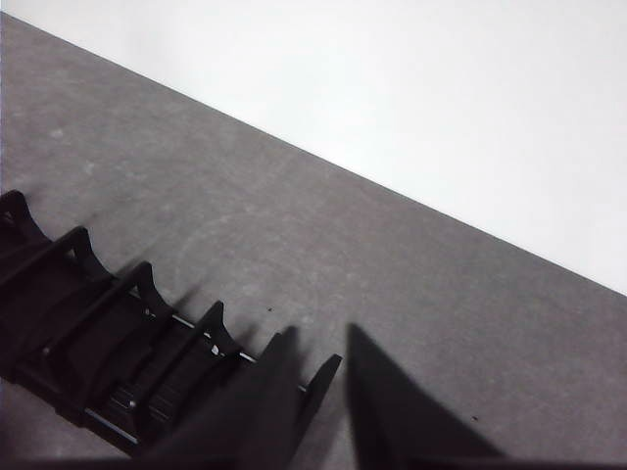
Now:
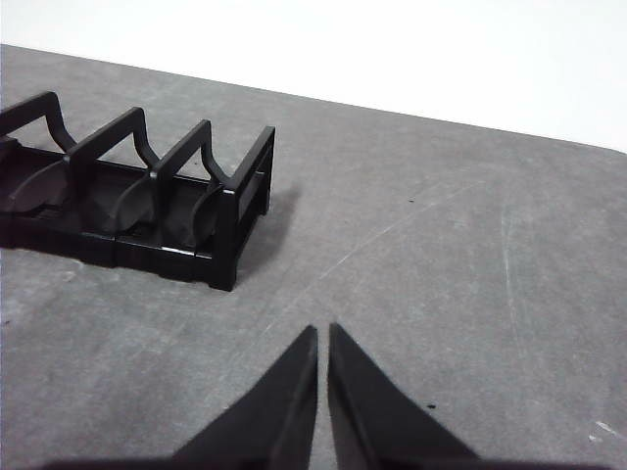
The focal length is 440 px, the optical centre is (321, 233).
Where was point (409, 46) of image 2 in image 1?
[540, 185]
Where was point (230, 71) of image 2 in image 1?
[340, 155]
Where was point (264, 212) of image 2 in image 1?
[314, 414]
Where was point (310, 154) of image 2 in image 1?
[387, 309]
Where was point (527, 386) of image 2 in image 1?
out of view
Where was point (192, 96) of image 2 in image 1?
[294, 187]
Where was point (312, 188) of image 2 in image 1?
hidden
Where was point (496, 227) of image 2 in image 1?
out of view
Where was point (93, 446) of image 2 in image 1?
out of view
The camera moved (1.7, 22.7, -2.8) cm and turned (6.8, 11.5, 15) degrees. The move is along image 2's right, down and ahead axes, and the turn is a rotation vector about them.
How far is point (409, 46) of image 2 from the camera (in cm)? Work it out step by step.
In image 1: (540, 185)
Lens distortion: small
Corrected for the turn = (540, 185) rotated by (-6.8, -11.5, -15) degrees = (426, 199)
Disparity in y = 199 - 46 = 153 px
Pixels from centre = 199 - 233 = -34 px
Depth = (focal length × move down - pixels from centre × move ahead) / disparity = (440 × 22.7 - (-34) × (-2.8)) / 153 = (9988 - 95.2) / 153 = 9892.8 / 153 = 64.7 cm
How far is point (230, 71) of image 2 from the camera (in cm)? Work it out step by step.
In image 1: (340, 155)
Lens distortion: small
Corrected for the turn = (340, 155) rotated by (-6.8, -11.5, -15) degrees = (238, 216)
Disparity in y = 216 - 71 = 145 px
Pixels from centre = 216 - 233 = -17 px
Depth = (focal length × move down - pixels from centre × move ahead) / disparity = (440 × 22.7 - (-17) × (-2.8)) / 145 = (9988 - 47.6) / 145 = 9940.4 / 145 = 68.6 cm
